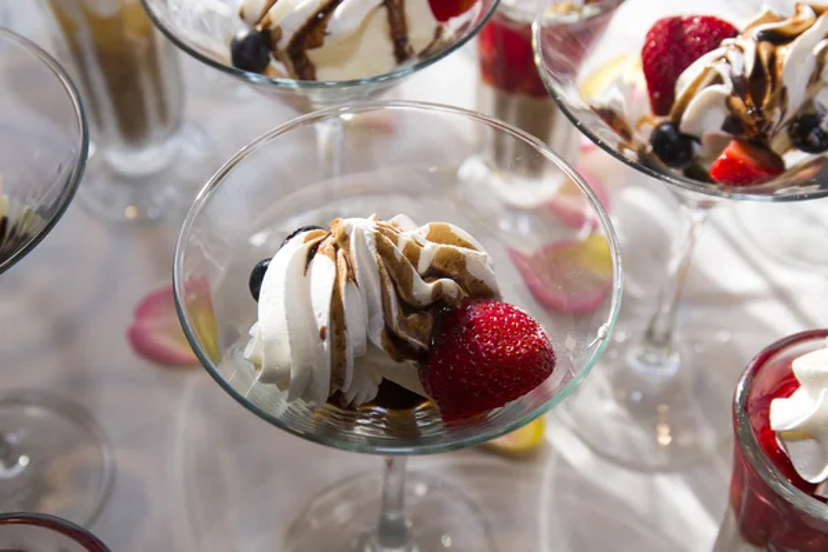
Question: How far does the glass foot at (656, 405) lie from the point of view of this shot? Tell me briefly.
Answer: 529 millimetres from the camera.

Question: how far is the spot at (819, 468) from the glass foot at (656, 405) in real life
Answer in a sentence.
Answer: My estimate is 119 millimetres.

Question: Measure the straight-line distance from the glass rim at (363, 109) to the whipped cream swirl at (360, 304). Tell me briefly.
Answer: 75 millimetres

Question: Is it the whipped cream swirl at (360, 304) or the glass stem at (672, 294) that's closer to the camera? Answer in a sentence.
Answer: That's the whipped cream swirl.

